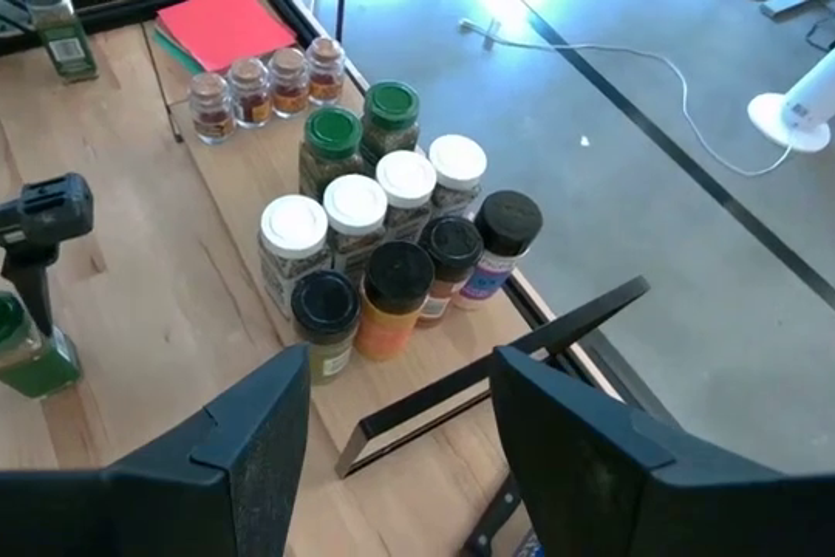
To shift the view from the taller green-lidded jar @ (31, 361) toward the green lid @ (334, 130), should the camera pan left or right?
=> Right
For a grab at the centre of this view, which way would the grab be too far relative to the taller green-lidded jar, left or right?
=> Right
